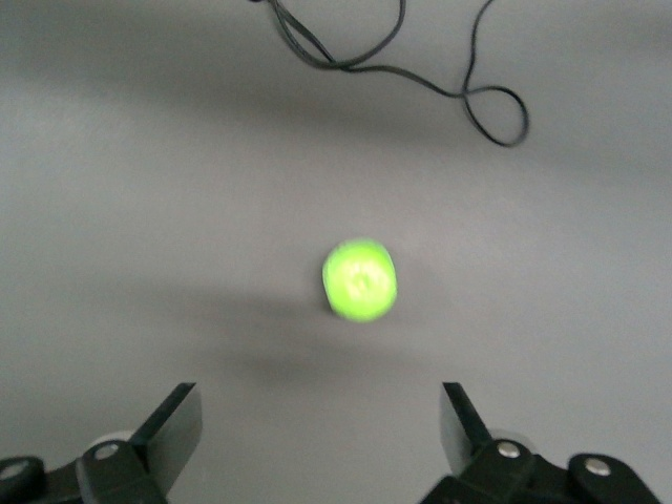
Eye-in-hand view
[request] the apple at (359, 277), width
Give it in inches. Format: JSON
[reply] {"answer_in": 2.5}
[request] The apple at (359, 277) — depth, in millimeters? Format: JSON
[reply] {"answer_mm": 343}
